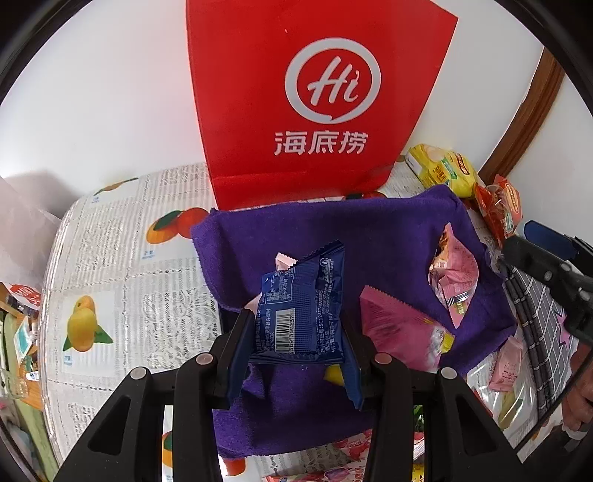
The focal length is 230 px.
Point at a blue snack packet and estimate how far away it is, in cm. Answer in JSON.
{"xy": [302, 307], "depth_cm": 10.5}
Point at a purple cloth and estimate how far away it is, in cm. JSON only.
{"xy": [370, 237], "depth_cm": 25.0}
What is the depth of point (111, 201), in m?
0.25
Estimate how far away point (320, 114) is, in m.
0.17
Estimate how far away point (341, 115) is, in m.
0.17
